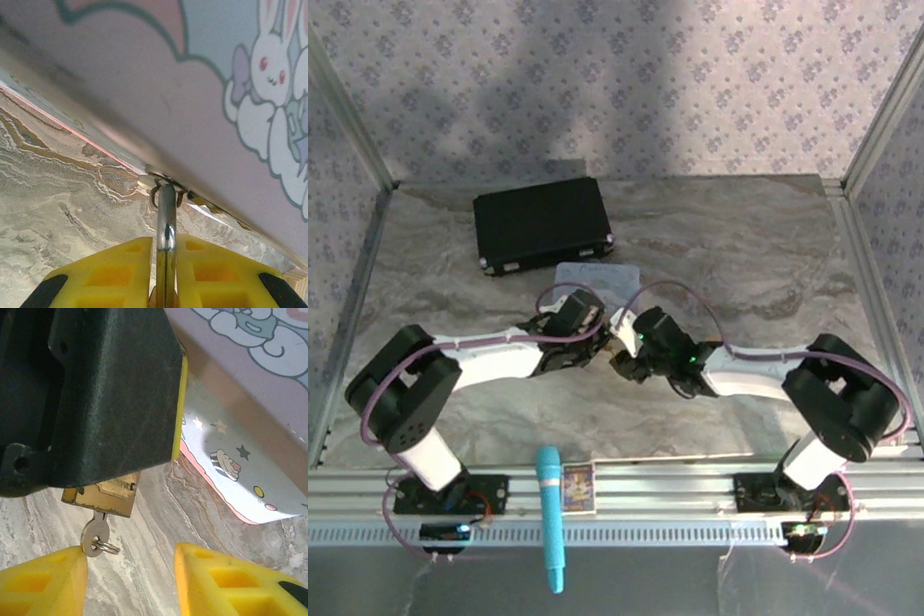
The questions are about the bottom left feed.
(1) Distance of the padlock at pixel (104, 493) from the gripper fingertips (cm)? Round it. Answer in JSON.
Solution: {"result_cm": 3}
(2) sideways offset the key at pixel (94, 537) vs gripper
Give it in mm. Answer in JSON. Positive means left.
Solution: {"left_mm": 14}
